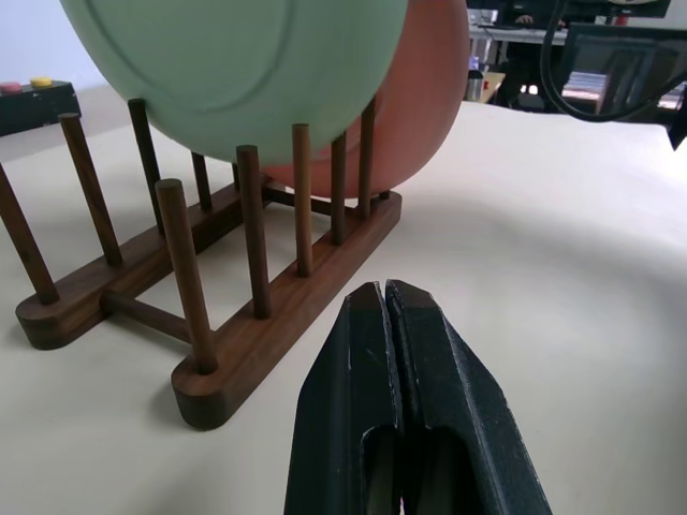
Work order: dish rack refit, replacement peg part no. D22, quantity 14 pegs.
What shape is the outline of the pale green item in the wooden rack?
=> Round, like a disc
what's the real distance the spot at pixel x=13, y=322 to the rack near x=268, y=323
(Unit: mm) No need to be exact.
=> about 138 mm
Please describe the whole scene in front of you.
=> Your black gripper fingers are closed together above a white tabletop, beside a brown wooden rack with upright pegs that holds a green dish and a reddish one. On the left there is a dark box with a red and a yellow piece on top. In the background on the right are dark equipment, a cable and what looks like another desk.
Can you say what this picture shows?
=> A dark wooden dish rack holding a pale green and a reddish-pink dish stands on a white table, with the black gripper's fingers in front of it.
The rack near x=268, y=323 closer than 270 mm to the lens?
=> yes
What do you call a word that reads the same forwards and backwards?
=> It is called a palindrome.
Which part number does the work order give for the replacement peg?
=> The replacement peg is part number D22.
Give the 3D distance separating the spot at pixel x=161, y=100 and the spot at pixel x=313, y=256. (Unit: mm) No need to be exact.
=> about 118 mm
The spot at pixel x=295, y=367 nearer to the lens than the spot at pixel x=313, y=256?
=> yes
